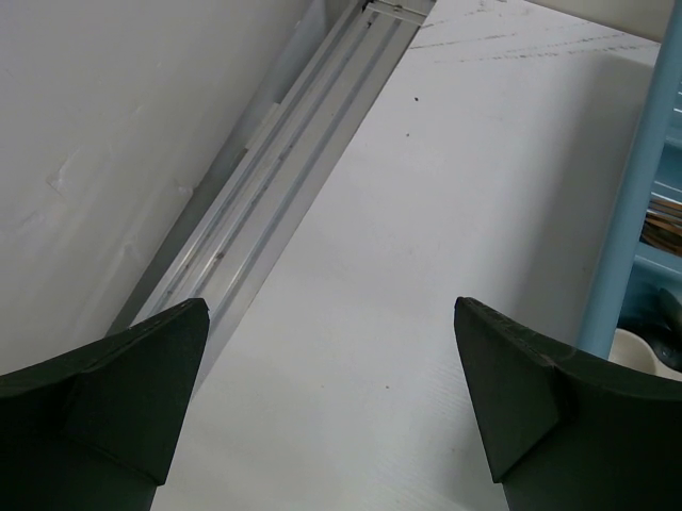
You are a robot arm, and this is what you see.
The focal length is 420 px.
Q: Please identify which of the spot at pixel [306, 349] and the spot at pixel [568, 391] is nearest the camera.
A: The spot at pixel [568, 391] is closer to the camera.
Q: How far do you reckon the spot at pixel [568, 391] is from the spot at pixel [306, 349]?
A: They're about 11.1 inches apart.
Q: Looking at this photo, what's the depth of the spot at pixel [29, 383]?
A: Approximately 2.9 inches.
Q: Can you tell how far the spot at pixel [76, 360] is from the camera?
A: Approximately 3.5 inches.
